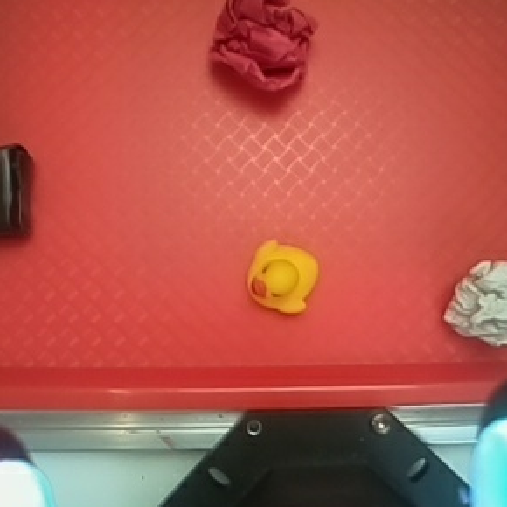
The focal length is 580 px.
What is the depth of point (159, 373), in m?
0.284
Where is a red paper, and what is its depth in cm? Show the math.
Pixel: (261, 37)
Edge pixels: (219, 14), (308, 59)
Size in pixels = √((308 − 219)² + (59 − 14)²) = 100 px
Real size ≈ 5.0 cm
Depth = focal length × real size ÷ size in pixels = 580 × 5.0 ÷ 100 = 29.0 cm
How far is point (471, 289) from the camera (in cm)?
28.1
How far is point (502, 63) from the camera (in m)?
0.299
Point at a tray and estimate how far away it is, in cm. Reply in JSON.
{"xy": [90, 354], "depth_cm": 28.6}
